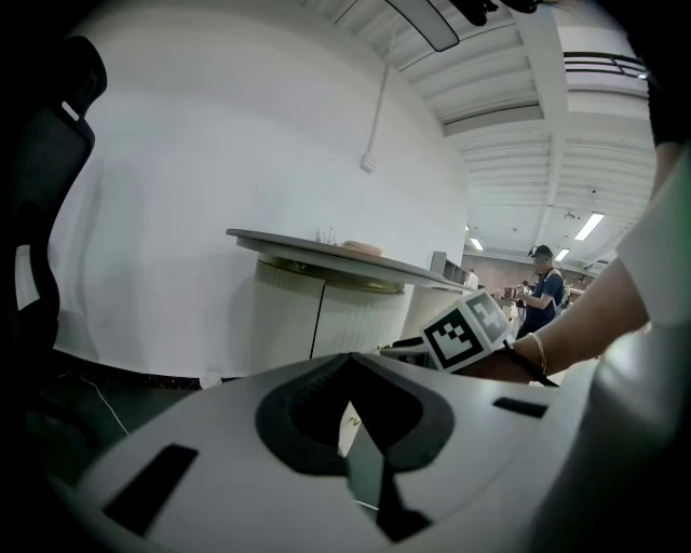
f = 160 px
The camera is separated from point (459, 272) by 163.5 centimetres.
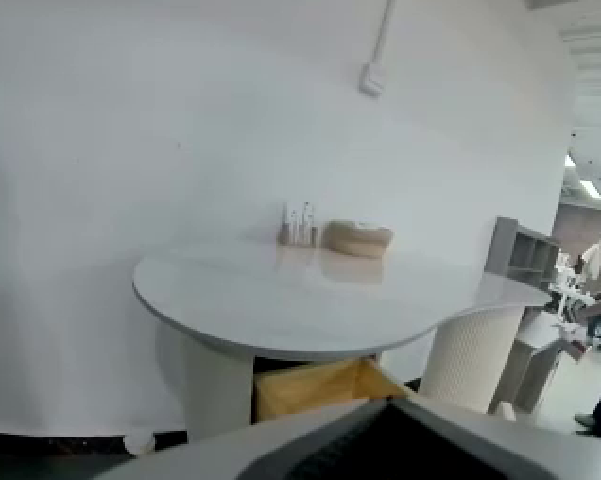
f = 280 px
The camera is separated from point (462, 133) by 105.5 centimetres.
